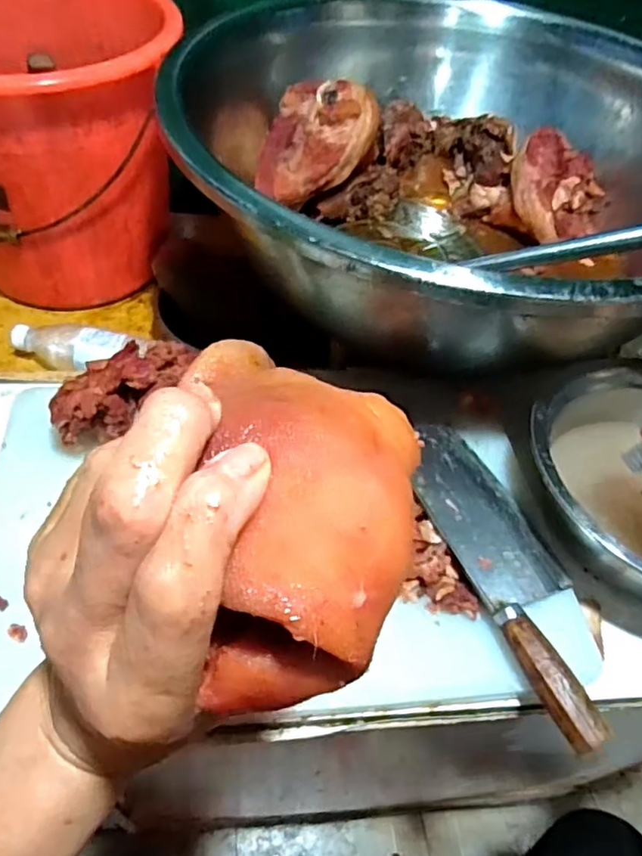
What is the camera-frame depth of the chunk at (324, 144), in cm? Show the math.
Edge pixels: (343, 79), (292, 208)
True size across the line of sight ≈ 17.3 cm
Size in the image = √((343 - 292)² + (208 - 79)²) = 139 px
Focal length ≈ 580 px
Distance = focal length · true size / size in the image = 580 · 17.3 / 139 = 72.2 cm
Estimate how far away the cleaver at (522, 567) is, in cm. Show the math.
Edge pixels: (418, 426), (608, 736)
True size across the line of sight ≈ 29.8 cm
Size in the image = √((608 - 418)² + (736 - 426)²) = 364 px
Distance = focal length · true size / size in the image = 580 · 29.8 / 364 = 47.5 cm
